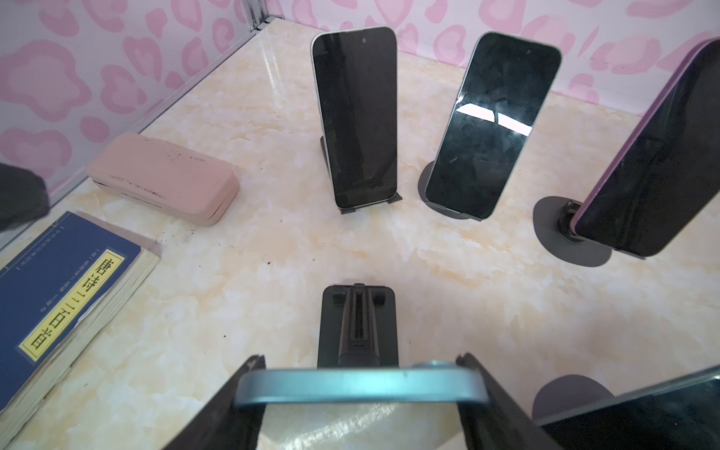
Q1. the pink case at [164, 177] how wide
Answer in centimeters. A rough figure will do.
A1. About 8 cm.

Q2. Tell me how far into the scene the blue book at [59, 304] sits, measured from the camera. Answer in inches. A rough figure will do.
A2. About 9 in.

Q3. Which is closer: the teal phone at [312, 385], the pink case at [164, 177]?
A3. The teal phone.

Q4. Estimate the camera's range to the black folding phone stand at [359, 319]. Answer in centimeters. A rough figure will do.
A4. About 19 cm.

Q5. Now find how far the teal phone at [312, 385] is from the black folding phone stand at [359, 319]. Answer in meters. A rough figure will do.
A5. About 0.13 m.

